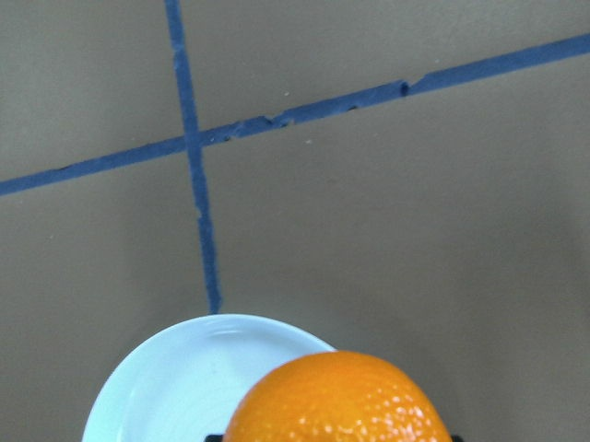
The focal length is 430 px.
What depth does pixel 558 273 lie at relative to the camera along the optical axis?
20.6cm

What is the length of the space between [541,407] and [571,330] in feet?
0.131

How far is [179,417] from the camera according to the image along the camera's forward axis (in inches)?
9.65

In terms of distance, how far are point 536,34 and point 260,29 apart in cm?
15.0

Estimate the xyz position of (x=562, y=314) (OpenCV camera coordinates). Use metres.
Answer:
(0.128, 0.046, 0.204)

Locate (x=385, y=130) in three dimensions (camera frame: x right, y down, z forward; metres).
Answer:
(0.049, -0.049, 0.232)

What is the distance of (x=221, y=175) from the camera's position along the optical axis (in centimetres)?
25.5

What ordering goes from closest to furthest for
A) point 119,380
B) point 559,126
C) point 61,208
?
point 559,126 → point 119,380 → point 61,208

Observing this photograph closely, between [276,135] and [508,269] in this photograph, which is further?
[276,135]

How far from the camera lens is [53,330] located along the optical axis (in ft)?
0.907

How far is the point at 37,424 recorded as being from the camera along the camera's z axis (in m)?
0.274

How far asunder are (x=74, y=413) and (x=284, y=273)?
16.4 centimetres

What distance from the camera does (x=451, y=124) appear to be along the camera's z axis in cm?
22.4

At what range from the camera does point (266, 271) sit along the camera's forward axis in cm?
24.3

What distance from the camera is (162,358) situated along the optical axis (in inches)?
9.59

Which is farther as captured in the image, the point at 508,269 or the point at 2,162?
the point at 2,162

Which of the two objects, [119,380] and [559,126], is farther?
[119,380]

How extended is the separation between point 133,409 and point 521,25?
301 mm

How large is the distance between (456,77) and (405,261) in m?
0.101

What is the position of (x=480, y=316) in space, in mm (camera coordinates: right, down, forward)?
(92, 49, 213)

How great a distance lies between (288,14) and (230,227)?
0.131 metres

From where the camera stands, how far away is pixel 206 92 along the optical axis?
0.856 ft

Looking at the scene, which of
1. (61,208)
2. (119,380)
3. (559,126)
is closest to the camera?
(559,126)
